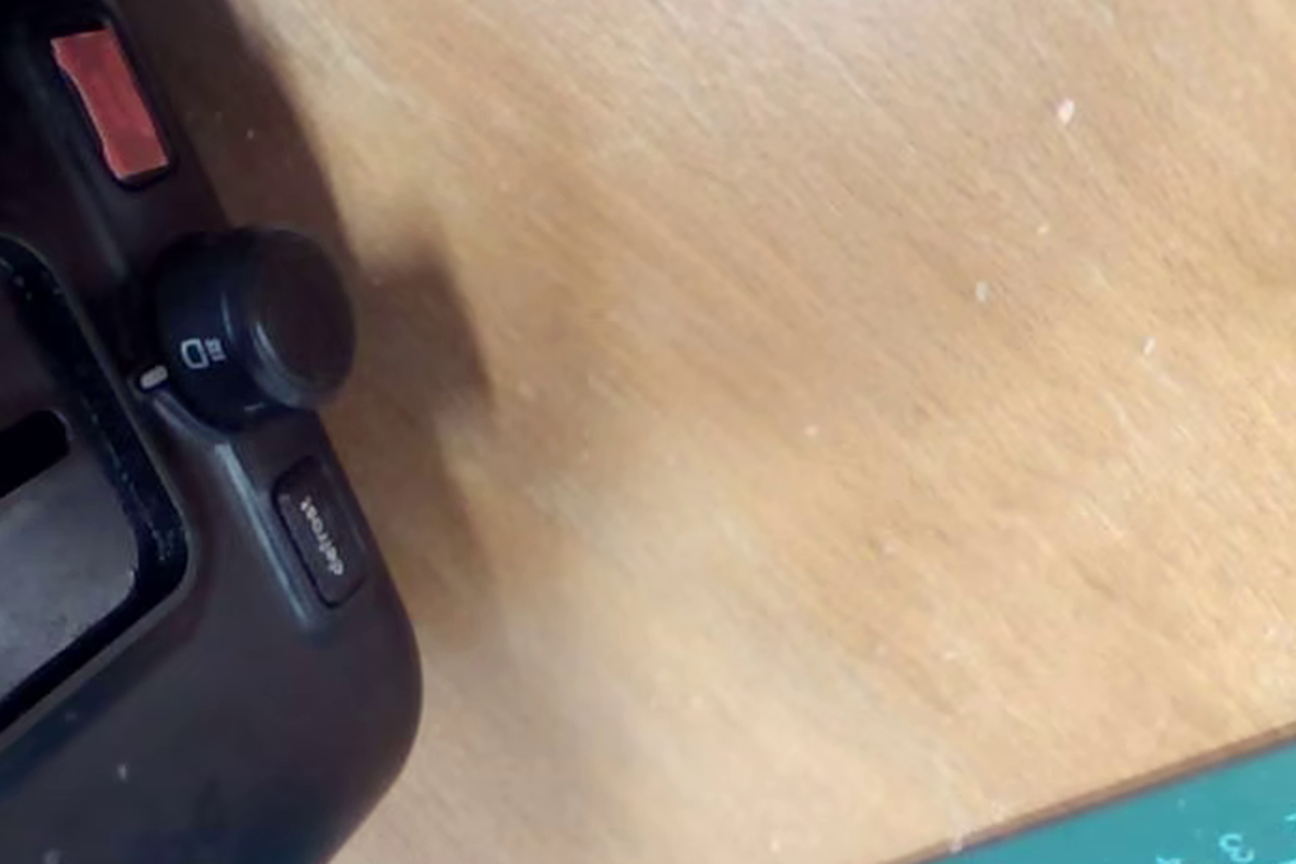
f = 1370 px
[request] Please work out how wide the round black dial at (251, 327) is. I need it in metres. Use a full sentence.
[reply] The physical width of the round black dial at (251, 327) comes out to 0.037m.
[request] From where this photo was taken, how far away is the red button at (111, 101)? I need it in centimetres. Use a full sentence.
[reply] In camera coordinates, the red button at (111, 101) has a depth of 26.2cm.
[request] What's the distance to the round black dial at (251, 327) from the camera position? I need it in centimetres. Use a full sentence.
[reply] Seen from the camera, the round black dial at (251, 327) lies at a depth of 25.0cm.
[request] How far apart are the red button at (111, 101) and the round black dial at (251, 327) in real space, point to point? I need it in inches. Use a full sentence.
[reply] The straight-line distance between the red button at (111, 101) and the round black dial at (251, 327) is 2.1in.
